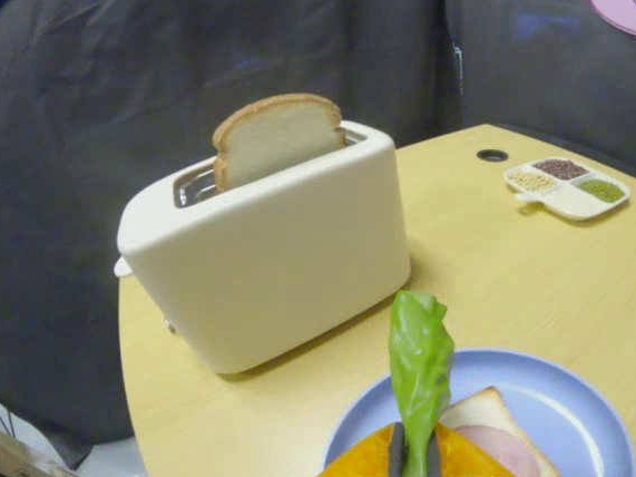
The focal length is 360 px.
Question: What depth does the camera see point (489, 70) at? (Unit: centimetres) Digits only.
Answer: 64.0

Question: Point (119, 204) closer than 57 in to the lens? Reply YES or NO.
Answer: YES

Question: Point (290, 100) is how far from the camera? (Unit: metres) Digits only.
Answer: 0.212

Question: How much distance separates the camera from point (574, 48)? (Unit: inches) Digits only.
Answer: 17.8

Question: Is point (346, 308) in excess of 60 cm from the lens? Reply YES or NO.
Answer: NO

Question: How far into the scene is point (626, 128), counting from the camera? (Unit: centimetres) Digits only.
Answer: 44.2

